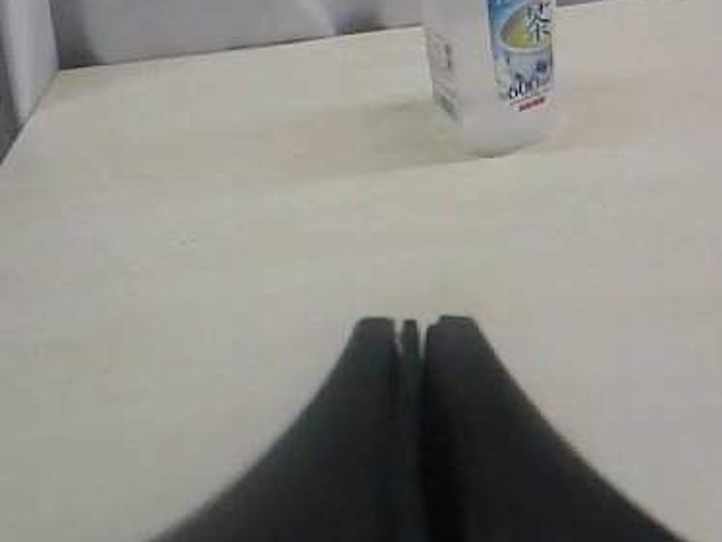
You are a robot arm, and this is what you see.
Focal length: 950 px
> Find the depth of the surface at x=373, y=118. I need it in metres. Number only.
0.570
> If you measured from the camera, how much farther would the surface at x=230, y=10 be than the surface at x=663, y=377? I need it in metres. Number only.
0.288
> Say whether the surface at x=719, y=39 is located less than 0.3 meters from the camera that shot this. Yes or no?
no
> Of the surface at x=213, y=213 and the surface at x=692, y=16, which is a longer way from the camera?
surface at x=692, y=16
> Check: the surface at x=338, y=12 nearer than 1 meter to camera? Yes or no?
yes
